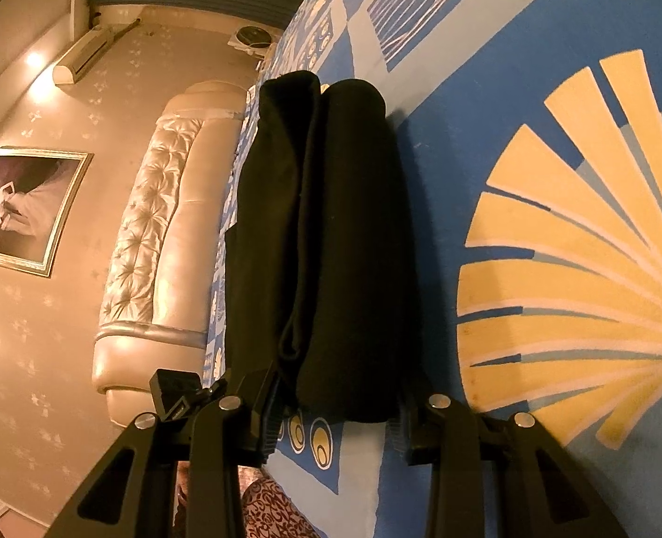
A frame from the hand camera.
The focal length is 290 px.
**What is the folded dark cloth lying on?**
A blue patterned bedspread

**Does the camera see the bedspread located at (500, 113) at a greater distance than the padded headboard located at (158, 254)? Answer yes or no.**
No.

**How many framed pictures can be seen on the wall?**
One

**How far would I have to move to get from the bedspread located at (500, 113) to the padded headboard located at (158, 254) in a straight line? In centimetres, please. A rough figure will do.**
About 136 cm.

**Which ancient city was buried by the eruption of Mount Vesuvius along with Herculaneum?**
Pompeii

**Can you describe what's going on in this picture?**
A black gripper is at a folded piece of dark cloth lying on a blue bedspread with a yellow fan-like pattern. The picture is turned on its side, and a shiny tufted headboard stands against a patterned wall behind the bed. A framed picture and a long pale unit are also on the wall.

